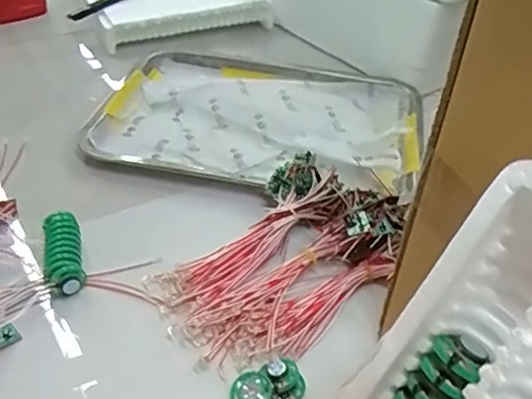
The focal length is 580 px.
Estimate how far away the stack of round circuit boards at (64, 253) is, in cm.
47.7
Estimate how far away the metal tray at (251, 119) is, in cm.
65.3
